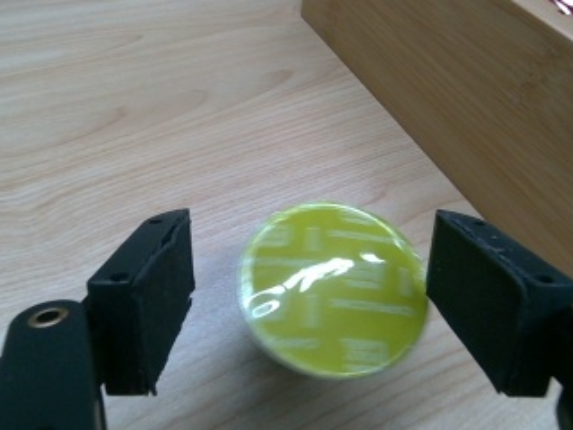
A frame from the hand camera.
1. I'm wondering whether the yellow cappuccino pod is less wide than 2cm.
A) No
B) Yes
A
